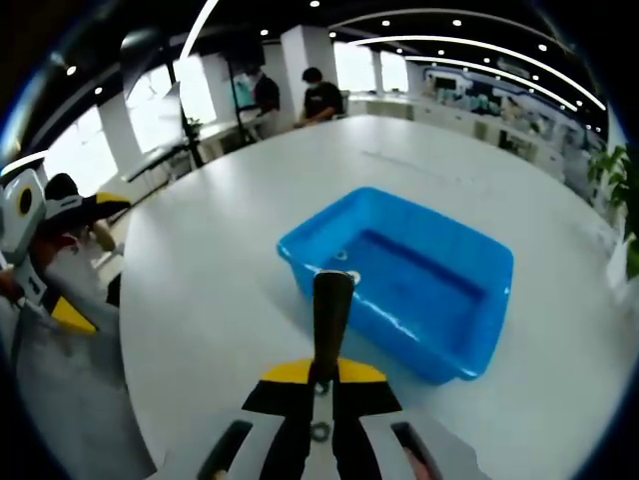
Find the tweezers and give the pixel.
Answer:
(331,301)

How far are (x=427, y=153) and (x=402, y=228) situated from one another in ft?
1.25

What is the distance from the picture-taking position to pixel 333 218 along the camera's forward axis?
0.665 ft

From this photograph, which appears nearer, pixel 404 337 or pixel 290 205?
pixel 404 337

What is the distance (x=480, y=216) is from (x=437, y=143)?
410 millimetres

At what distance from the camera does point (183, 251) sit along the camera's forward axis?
0.881 feet

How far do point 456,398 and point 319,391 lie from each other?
10.4 centimetres

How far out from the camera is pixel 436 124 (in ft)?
5.89

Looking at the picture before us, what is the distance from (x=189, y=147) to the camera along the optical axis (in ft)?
2.05

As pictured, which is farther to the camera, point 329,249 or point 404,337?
point 329,249

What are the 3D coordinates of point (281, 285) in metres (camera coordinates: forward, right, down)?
(0.206, -0.041, 0.030)

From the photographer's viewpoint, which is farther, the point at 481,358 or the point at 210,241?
the point at 210,241

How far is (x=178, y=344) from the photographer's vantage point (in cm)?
16.2

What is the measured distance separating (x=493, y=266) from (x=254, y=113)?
7.788 ft

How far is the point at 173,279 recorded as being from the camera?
0.23m

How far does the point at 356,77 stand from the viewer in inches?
137.35

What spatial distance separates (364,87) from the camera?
374.3 cm

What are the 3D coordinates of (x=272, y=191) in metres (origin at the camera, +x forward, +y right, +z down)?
(0.358, -0.089, -0.112)
